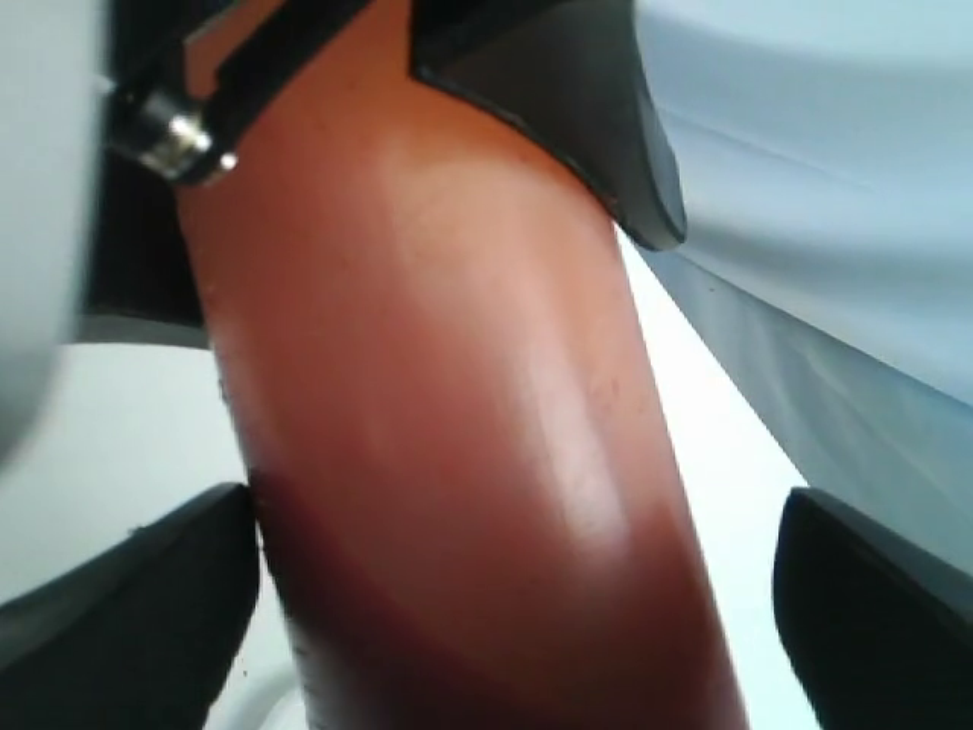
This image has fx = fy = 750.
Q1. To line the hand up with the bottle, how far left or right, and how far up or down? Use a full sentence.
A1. For the TCP to aim directly at the bottle, the required in-plane correction is 0.2 centimetres to the left and 2.2 centimetres up.

